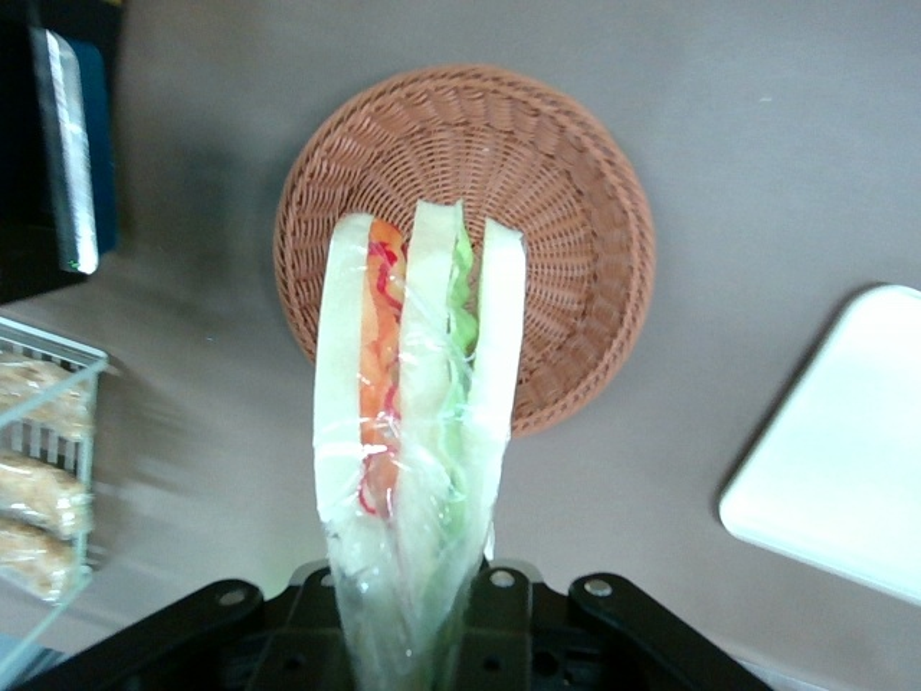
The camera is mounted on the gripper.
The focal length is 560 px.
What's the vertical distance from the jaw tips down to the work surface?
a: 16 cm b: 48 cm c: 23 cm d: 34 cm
d
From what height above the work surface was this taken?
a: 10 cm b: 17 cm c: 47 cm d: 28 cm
c
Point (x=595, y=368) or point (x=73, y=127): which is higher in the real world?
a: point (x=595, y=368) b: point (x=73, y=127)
b
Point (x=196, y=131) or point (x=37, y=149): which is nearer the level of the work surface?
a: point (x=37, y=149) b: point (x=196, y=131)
b
